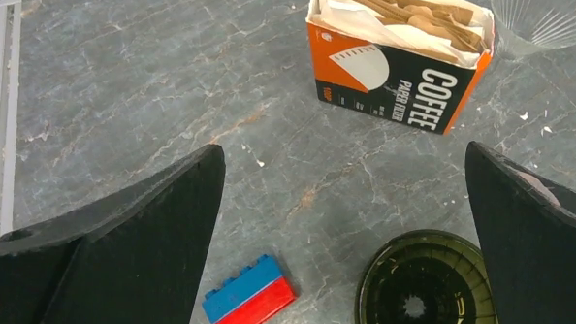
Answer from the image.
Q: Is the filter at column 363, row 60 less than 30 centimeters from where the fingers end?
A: Yes
